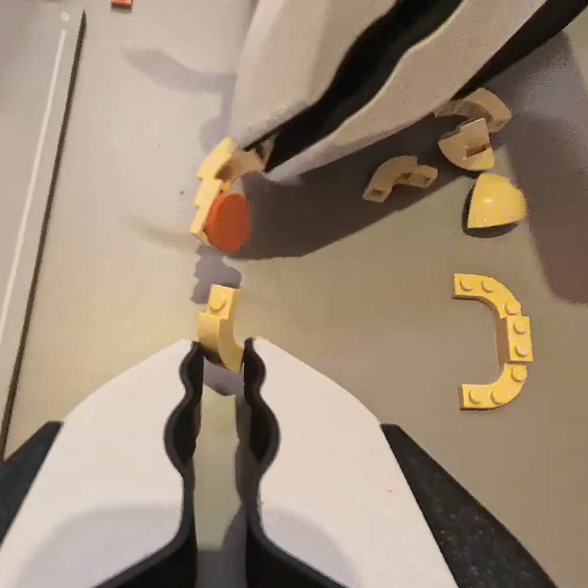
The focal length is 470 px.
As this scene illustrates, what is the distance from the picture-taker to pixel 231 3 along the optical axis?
209 mm

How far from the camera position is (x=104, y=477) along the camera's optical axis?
2.85 inches

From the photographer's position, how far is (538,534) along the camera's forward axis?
0.157 m

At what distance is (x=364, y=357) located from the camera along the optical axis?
6.57 inches

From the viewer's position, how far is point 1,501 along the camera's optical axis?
0.065 m

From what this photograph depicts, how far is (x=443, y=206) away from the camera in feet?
0.644

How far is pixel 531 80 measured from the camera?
227 mm

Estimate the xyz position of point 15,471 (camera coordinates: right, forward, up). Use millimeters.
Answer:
(-48, 71, -31)

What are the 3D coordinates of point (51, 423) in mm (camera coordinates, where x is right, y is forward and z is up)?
(-48, 84, -26)

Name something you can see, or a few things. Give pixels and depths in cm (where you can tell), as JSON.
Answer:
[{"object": "tan curved brick", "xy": [219, 328], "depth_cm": 12.6}, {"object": "tan studded arch", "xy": [521, 339], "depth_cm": 17.7}, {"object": "orange round tile", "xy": [227, 223], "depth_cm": 13.7}, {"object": "tan dome", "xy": [495, 202], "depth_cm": 19.1}, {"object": "grey counter", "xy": [459, 460]}, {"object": "tan sub-assembly", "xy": [213, 187], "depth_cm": 13.3}]

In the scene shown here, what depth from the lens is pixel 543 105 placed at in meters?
0.224
